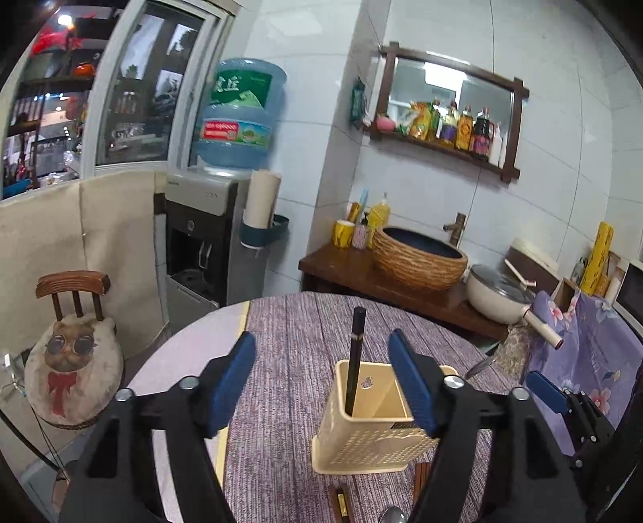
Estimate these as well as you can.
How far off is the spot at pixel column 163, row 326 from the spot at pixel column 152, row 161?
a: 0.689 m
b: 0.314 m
a
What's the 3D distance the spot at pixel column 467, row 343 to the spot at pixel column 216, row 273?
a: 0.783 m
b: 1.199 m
a
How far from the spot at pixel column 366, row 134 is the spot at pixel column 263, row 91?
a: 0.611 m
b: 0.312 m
a
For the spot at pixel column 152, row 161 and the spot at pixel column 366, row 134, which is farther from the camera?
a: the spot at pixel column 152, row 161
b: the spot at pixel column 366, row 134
b
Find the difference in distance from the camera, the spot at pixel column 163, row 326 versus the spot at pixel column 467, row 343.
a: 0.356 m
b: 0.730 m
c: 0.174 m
a
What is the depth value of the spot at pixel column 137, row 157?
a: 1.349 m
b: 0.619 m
b
